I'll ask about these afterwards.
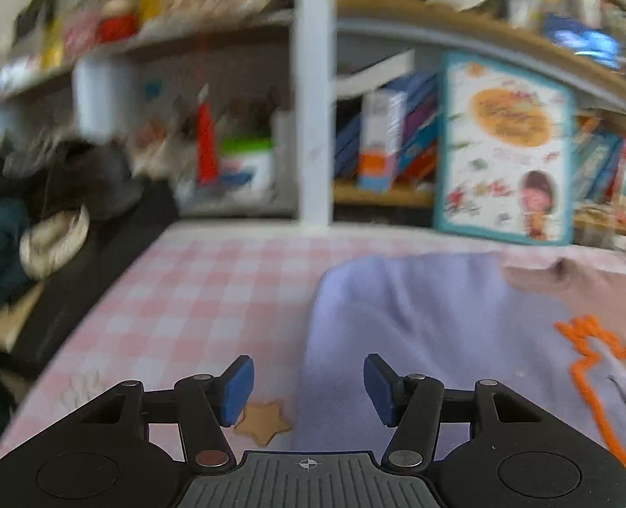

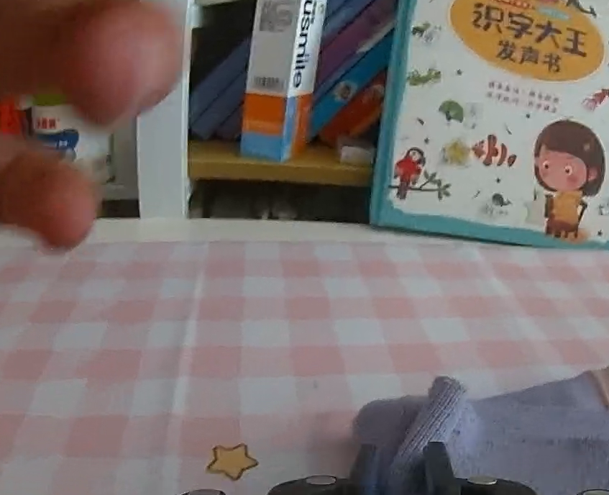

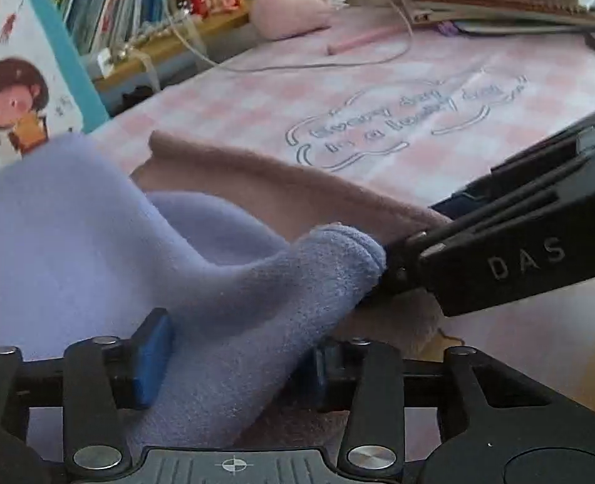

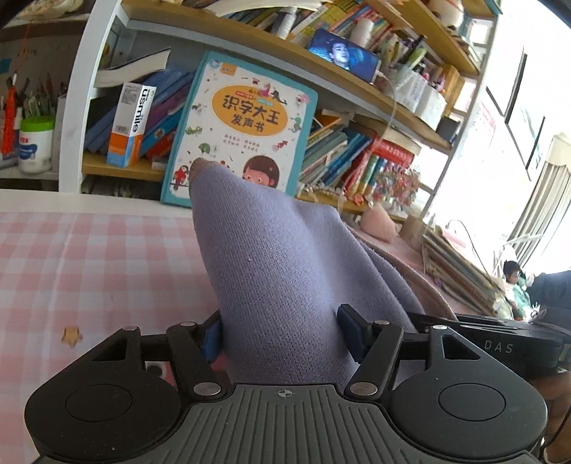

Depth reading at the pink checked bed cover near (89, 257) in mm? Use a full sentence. Measured from the camera, the pink checked bed cover near (89, 257) is 246mm away.
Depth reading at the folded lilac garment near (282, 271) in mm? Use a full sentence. In camera coordinates, the folded lilac garment near (282, 271) has a depth of 138mm.
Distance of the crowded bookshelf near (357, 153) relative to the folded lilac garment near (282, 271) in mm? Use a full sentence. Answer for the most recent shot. The Euclidean distance from the folded lilac garment near (282, 271) to the crowded bookshelf near (357, 153) measures 602mm.
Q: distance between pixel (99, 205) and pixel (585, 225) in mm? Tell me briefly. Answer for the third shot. Between pixel (99, 205) and pixel (585, 225), the distance is 193mm.
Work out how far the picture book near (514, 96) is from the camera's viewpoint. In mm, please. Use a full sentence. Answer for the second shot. Along the camera's viewing axis, the picture book near (514, 96) is 424mm out.
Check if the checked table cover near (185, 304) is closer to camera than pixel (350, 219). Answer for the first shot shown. Yes.
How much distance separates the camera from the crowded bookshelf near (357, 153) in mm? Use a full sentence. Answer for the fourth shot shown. Looking through the camera, the crowded bookshelf near (357, 153) is about 651mm away.
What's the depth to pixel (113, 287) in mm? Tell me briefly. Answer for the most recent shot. The z-distance from the camera to pixel (113, 287) is 230mm.
